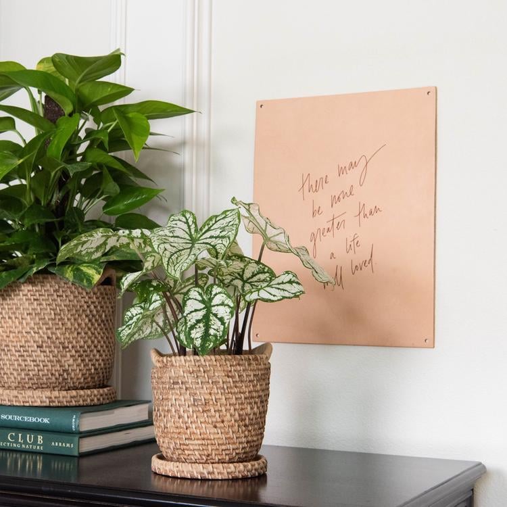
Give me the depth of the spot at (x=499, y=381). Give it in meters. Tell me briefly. I'd estimate 1.93 m.
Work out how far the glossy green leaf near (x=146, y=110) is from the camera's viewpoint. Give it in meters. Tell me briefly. Roughly 2.01 m from the viewpoint.
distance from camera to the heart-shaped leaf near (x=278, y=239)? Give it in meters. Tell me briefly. It's about 1.76 m away.
